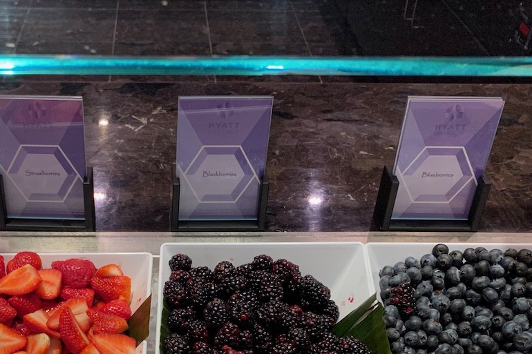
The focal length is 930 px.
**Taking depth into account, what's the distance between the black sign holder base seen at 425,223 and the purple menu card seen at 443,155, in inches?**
3.1 inches

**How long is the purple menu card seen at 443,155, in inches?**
It's about 5.1 inches long.

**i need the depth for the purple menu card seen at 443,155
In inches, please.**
I'd estimate 36.0 inches.

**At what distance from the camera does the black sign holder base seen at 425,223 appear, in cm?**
The black sign holder base seen at 425,223 sits about 96.3 centimetres away.

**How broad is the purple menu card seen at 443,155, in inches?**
Probably around 3.5 inches.

